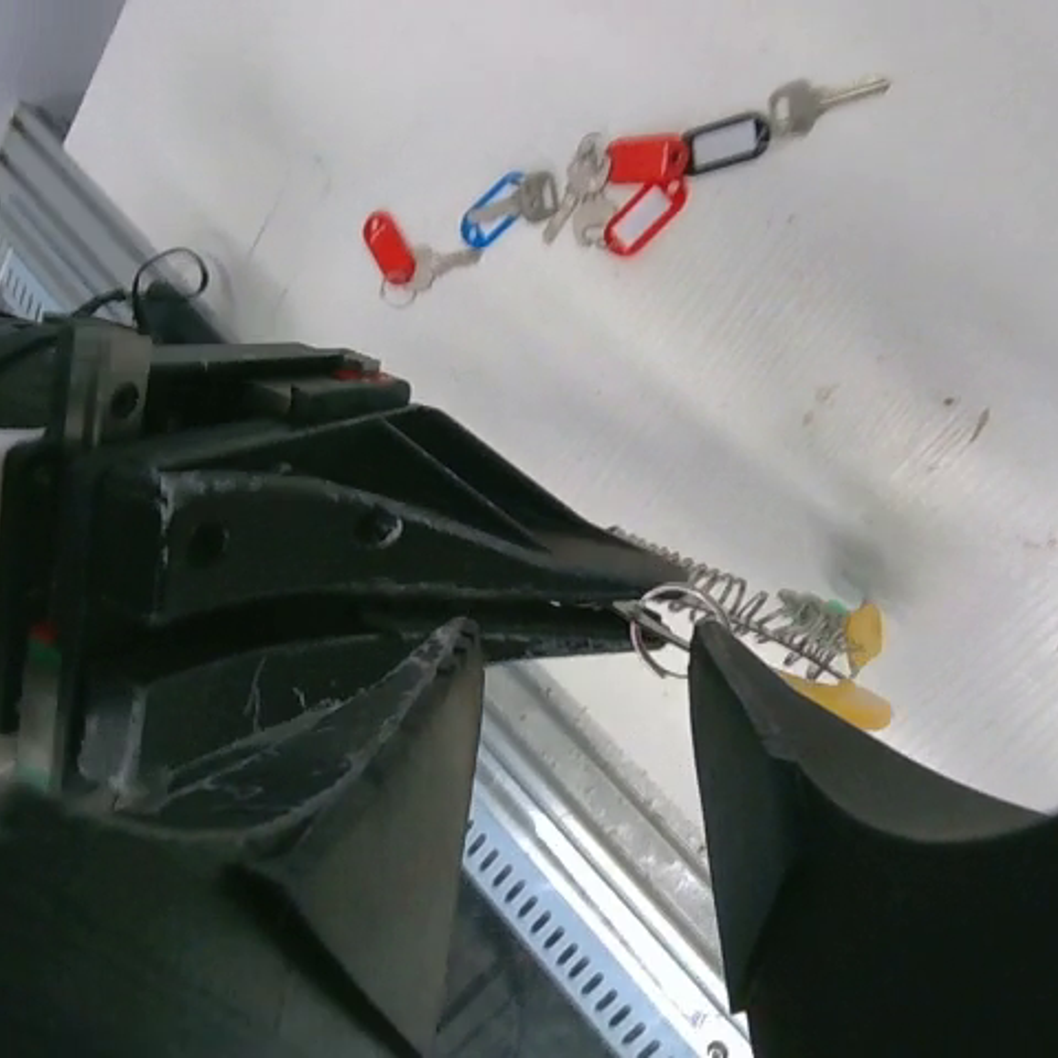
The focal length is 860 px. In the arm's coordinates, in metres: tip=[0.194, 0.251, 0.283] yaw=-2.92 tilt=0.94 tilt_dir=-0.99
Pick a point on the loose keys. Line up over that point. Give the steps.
Loose keys: at (591, 186)
Spot straight below the gripper: (686, 606)
Gap right in the picture ≈ -0.126 m
Gap up in the picture ≈ 0.187 m
Picture right, in the arm's axes = (cos(yaw), sin(yaw)) = (cos(-2.92), sin(-2.92)) = (-0.976, -0.220)
Picture up, in the arm's axes = (-sin(yaw), cos(yaw)) = (0.220, -0.976)
Move = gap right · picture right + gap up · picture up = -0.126 · (-0.976, -0.220) + 0.187 · (0.220, -0.976) = (0.164, -0.155) m
Goal = tip + move = (0.194, 0.251) + (0.164, -0.155) = (0.358, 0.096) m
Distance to move = √(0.164² + (-0.155)²) = 0.226 m
Lined up already (within 0.02 m)? 0.226 ≥ 0.02, so no
